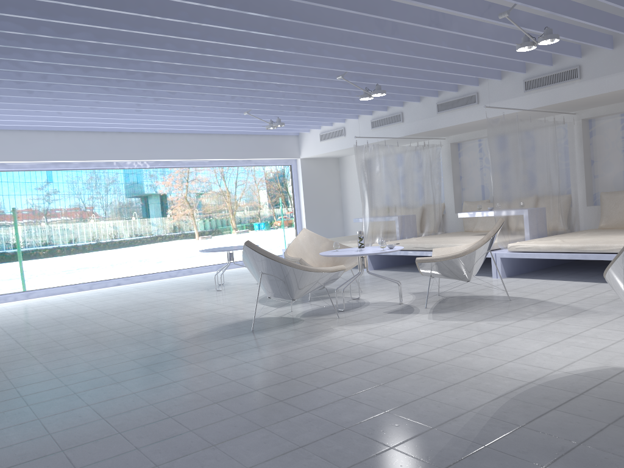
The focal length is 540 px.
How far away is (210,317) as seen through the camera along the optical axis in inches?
209

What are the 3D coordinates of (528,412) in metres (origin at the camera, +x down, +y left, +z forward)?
(0.79, -0.96, 2.38)

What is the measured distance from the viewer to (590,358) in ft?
10.1

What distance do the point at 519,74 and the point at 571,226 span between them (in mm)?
2177

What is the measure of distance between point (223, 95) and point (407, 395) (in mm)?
5242

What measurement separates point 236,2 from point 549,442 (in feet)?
11.2

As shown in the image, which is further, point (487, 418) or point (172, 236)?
point (172, 236)

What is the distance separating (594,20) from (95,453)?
5.28m

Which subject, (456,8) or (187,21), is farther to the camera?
(456,8)

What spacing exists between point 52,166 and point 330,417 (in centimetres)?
717

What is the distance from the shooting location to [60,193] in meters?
9.74

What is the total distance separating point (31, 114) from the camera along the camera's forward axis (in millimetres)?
6892

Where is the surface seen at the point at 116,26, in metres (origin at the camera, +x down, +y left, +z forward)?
(-1.57, 1.48, 4.09)

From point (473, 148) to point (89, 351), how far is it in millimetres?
6842

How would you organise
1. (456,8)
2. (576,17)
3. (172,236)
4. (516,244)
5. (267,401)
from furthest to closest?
(172,236) > (516,244) > (576,17) > (456,8) > (267,401)

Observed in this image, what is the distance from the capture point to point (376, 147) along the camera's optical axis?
8121mm

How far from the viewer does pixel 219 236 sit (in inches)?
458

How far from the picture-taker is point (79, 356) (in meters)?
4.11

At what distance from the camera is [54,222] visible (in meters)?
9.67

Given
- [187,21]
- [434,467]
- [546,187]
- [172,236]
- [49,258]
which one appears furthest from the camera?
[172,236]

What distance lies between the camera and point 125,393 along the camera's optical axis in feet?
10.3

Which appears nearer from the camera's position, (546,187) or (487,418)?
(487,418)

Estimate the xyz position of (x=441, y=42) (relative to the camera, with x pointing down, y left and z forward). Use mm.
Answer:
(-1868, -1266, 5284)
